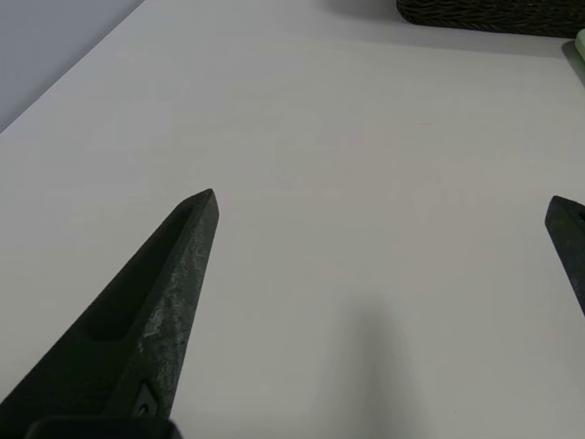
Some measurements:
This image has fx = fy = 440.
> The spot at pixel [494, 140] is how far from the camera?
29.1 centimetres
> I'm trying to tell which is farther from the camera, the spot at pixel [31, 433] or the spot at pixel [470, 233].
The spot at pixel [470, 233]
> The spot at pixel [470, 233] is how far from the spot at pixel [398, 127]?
10.5 centimetres
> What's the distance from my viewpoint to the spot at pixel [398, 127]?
30.4 centimetres
